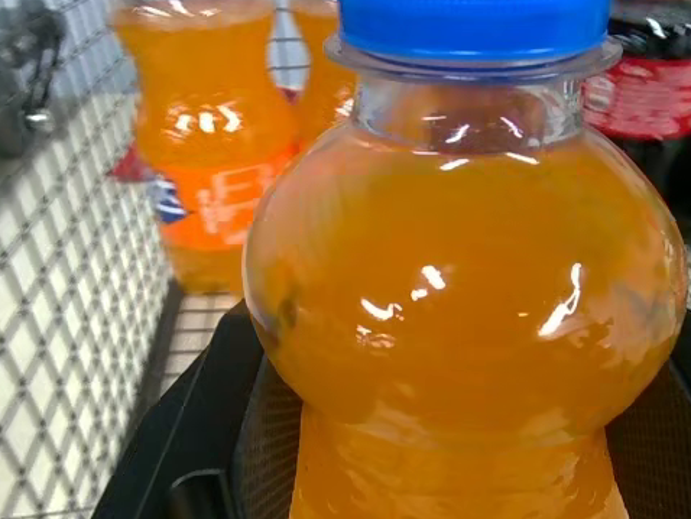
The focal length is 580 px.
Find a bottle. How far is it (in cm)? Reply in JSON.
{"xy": [444, 302], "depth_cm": 6.1}
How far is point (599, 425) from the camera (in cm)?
6.8
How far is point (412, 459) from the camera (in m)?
0.070
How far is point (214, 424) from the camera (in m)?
0.061
